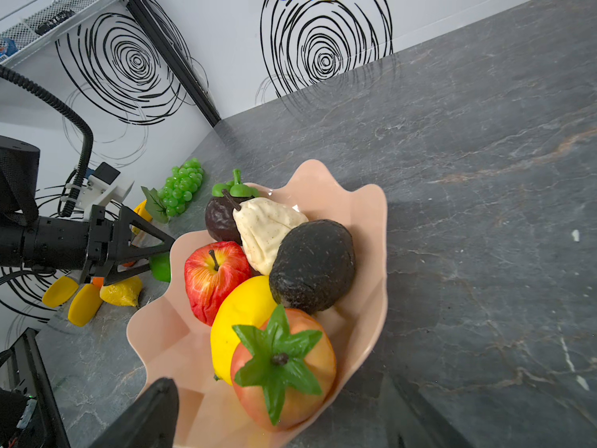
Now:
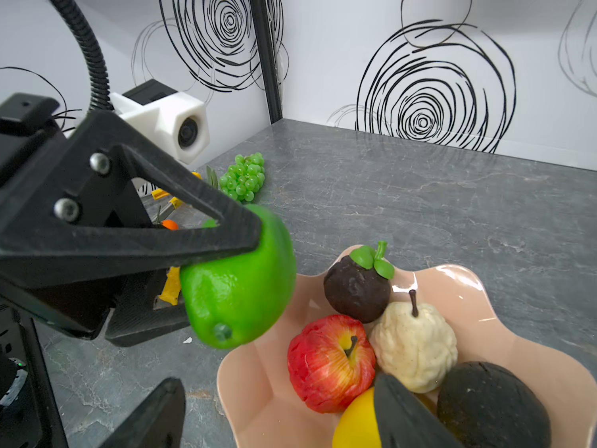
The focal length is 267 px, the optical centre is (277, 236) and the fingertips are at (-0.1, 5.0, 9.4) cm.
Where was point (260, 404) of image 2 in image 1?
[172, 340]
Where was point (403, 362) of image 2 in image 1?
[252, 253]
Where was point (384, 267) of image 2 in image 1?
[238, 189]
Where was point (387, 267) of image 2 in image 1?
[242, 188]
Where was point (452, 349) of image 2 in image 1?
[295, 226]
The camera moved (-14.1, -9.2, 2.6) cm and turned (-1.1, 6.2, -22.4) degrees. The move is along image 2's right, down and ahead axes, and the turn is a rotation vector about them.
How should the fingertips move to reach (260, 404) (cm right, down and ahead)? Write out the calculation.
Same point in image 1: (172, 340)
Lens distortion: small
Corrected for the turn = (172, 340) rotated by (1.1, -6.2, 22.4) degrees = (105, 284)
Parallax in x = 105 - 260 = -155 px
Pixels from centre = 105 - 277 = -172 px
Depth = (focal length * move right - pixels from centre * move ahead) / parallax = (267 * (-14.1) - (-172) * 2.6) / (-155) = (-3764.7 - (-447.2)) / (-155) = -3317.5 / (-155) = 21.4 cm
Right of the camera ≈ -1.4 cm
Down from the camera ≈ 12.6 cm
Offset = (right, down, depth) - fingertips = (-1.4, 12.6, 21.4) - (-0.1, 5.0, 9.4) = (-1.3, 7.6, 12.0) cm
Between the fingers? no
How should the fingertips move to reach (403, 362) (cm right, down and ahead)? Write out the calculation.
Same point in image 1: (252, 253)
Lens distortion: small
Corrected for the turn = (252, 253) rotated by (1.1, -6.2, 22.4) degrees = (219, 232)
Parallax in x = 219 - 403 = -184 px
Pixels from centre = 219 - 277 = -58 px
Depth = (focal length * move right - pixels from centre * move ahead) / parallax = (267 * (-14.1) - (-58) * 2.6) / (-184) = (-3764.7 - (-150.8)) / (-184) = -3613.9 / (-184) = 19.6 cm
Right of the camera ≈ 9.3 cm
Down from the camera ≈ 8.7 cm
Offset = (right, down, depth) - fingertips = (9.3, 8.7, 19.6) - (-0.1, 5.0, 9.4) = (9.4, 3.7, 10.2) cm
Between the fingers? no
